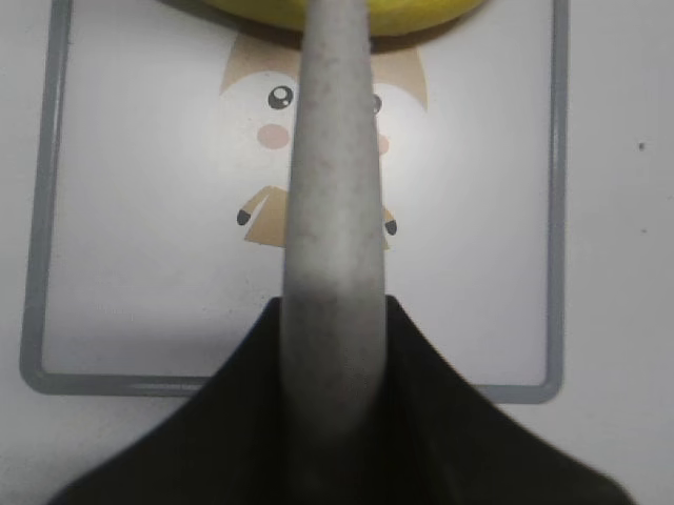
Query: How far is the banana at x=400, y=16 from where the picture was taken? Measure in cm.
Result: roughly 20.3 cm
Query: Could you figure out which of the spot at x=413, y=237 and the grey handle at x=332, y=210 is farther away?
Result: the spot at x=413, y=237
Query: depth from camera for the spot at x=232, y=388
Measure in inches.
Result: roughly 3.2 in
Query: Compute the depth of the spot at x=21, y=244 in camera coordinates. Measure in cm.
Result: roughly 21.2 cm
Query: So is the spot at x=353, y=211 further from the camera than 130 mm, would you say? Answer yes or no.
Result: no
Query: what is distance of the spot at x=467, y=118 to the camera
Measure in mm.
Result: roughly 227 mm
